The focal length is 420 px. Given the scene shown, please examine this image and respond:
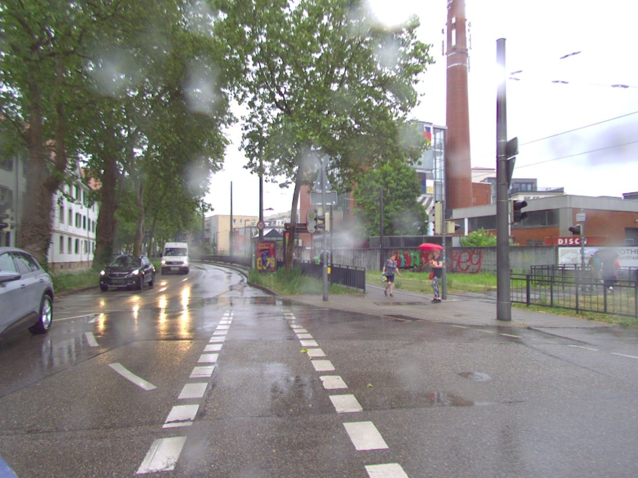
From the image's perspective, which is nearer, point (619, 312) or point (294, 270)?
point (619, 312)

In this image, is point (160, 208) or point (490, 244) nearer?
point (490, 244)

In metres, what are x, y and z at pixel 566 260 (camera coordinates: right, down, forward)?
(13.27, 1.11, 22.71)

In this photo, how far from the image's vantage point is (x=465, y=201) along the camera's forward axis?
5670 centimetres

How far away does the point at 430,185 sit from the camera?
53675 millimetres

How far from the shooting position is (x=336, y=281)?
62.2ft

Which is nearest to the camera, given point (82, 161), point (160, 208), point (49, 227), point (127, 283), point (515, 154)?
point (515, 154)

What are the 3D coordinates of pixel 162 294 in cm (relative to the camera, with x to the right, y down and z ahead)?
(-632, 219, 1711)

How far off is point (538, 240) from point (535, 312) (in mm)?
16513

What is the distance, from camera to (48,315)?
8.32 meters

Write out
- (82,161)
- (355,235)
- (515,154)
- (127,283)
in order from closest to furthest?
(515,154)
(127,283)
(82,161)
(355,235)

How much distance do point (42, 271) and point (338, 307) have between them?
7561mm

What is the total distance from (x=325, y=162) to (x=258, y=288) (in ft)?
24.8

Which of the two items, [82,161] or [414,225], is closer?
[82,161]

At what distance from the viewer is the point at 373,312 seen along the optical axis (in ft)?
38.0

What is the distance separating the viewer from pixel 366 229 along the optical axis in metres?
49.7

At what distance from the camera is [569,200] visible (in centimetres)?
2663

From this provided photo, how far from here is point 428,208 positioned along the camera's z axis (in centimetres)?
5336

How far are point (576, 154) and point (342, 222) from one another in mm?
10523

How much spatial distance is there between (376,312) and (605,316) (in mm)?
5681

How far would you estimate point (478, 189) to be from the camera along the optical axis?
6900 centimetres

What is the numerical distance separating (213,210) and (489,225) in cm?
2545

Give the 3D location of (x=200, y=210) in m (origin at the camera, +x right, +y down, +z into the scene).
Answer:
(-11.47, -2.68, 40.90)
